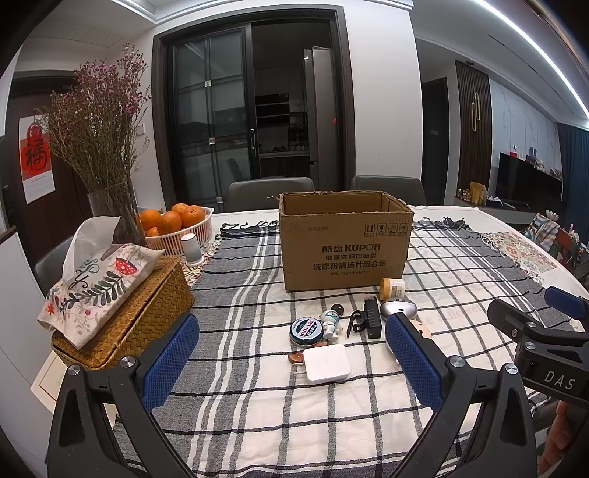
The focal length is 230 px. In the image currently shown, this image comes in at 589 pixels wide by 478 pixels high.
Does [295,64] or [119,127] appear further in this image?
[295,64]

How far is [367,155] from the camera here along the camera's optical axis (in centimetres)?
152.7

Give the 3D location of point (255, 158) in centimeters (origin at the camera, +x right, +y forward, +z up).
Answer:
(-27.9, 163.0, 70.5)

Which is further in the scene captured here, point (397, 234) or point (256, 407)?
point (397, 234)

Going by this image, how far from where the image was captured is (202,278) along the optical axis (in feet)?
1.544

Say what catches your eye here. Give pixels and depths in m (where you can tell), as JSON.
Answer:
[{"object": "woven tissue box", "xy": [122, 324], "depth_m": 0.217}, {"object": "robot-cat figurine", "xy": [330, 324], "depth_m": 0.313}, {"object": "white power adapter", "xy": [326, 364], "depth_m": 0.247}, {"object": "open cardboard box", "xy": [345, 243], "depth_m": 0.368}, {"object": "round blue tin", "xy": [306, 330], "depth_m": 0.308}, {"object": "silver mouse", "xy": [399, 308]}]

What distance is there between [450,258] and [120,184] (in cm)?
79.5

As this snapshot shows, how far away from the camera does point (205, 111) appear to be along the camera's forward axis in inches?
57.00

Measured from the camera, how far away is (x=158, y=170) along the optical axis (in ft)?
5.078

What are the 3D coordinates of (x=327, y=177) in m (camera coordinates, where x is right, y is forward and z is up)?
(0.303, 1.832, 0.613)

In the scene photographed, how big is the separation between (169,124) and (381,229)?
1.894 metres

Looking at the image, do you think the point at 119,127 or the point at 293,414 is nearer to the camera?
the point at 293,414

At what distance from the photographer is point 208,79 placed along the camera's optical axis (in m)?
1.320

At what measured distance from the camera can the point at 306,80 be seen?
1.463m

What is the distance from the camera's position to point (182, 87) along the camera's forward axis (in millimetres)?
1326

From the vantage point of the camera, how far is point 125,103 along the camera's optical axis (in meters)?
0.309

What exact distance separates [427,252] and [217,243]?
0.577m

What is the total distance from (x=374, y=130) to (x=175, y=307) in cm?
168.3
